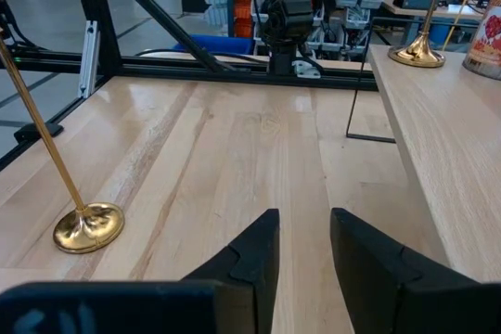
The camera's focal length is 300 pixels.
Q1. Would you say the brass holder at (415, 55) is less than 18 cm from the gripper's fingertips?
A1. no

Q2. Does the end effector need a leftward or rightward shift to align with the gold candle stick holder at (89, 227)?
A2. left

Q3. how far forward along the gripper's axis is the gold candle stick holder at (89, 227) relative to the finger tips
A3. approx. 16.8 cm

